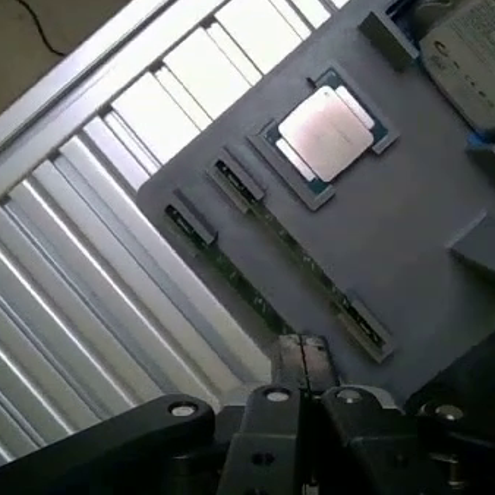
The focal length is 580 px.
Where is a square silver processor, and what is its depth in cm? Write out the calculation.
Position in the image: (327, 134)
Edge pixels: (293, 163), (358, 104)
Size in the image = sqrt((358 - 293)^2 + (163 - 104)^2) = 88 px
Real size ≈ 4.8 cm
Depth = focal length * real size / size in the image = 580 * 4.8 / 88 = 31.6 cm
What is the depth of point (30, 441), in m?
0.34
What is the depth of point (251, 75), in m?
0.33
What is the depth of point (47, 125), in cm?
33.5
